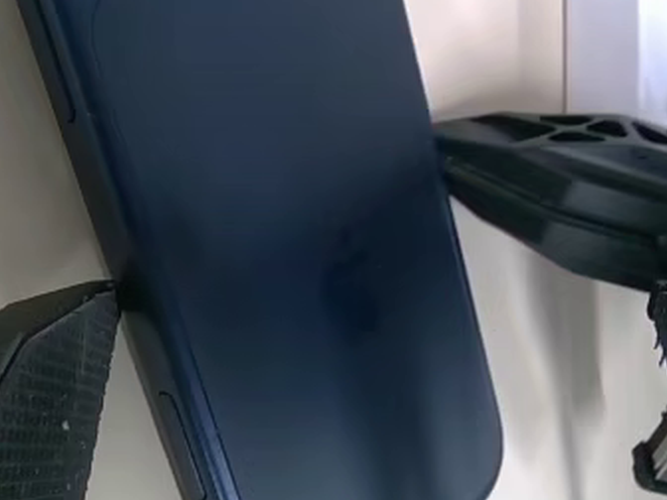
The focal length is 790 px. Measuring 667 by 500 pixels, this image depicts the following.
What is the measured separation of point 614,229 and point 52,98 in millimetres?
104

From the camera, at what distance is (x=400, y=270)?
0.459ft

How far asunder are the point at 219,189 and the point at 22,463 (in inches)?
1.82

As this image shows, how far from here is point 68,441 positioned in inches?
3.33

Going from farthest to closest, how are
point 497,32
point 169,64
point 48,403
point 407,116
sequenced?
point 497,32 → point 407,116 → point 169,64 → point 48,403

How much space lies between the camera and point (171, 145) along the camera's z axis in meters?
0.101

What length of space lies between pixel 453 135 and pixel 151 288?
0.074 metres

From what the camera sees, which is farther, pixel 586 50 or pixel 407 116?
pixel 586 50

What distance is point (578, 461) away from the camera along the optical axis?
21.9 centimetres

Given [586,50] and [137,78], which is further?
[586,50]

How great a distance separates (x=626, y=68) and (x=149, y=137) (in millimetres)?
148

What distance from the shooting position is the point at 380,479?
0.132 m

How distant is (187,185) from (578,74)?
0.141 meters

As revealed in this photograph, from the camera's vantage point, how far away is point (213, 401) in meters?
0.106

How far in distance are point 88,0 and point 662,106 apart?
0.615 feet

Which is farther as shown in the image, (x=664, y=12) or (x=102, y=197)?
(x=664, y=12)

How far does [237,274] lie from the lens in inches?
4.28

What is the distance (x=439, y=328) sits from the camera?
0.489 ft

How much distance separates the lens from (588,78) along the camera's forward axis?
208mm

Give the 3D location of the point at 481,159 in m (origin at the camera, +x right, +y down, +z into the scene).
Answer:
(0.028, -0.017, 0.149)

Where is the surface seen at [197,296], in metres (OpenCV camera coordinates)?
(-0.018, 0.006, 0.104)

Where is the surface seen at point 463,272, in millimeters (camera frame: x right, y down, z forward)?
(26, 4, 159)

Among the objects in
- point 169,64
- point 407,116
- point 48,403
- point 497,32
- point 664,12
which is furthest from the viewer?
point 664,12
